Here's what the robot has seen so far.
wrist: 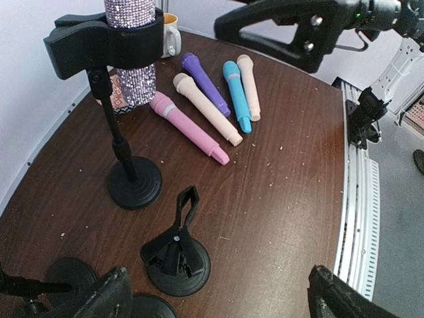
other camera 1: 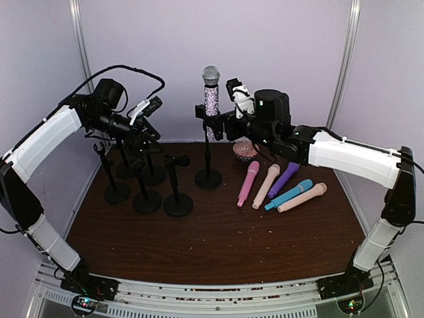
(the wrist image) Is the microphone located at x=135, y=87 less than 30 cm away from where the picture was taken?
yes
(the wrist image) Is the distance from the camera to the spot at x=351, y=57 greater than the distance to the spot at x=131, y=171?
yes
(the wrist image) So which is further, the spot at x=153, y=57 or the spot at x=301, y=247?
spot at x=301, y=247
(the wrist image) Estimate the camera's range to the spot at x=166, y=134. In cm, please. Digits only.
48.1
